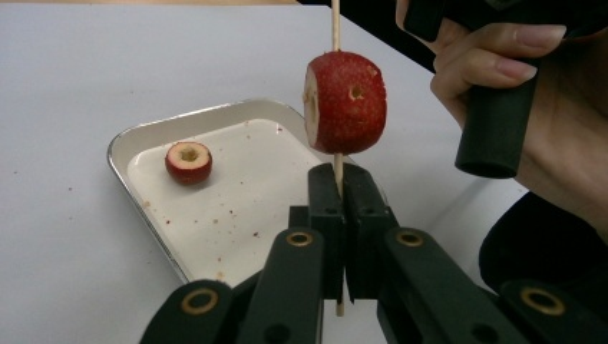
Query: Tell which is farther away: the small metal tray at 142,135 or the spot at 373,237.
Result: small metal tray at 142,135
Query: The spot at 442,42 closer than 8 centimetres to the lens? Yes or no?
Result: No
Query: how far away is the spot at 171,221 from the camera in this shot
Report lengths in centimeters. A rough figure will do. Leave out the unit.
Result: 18
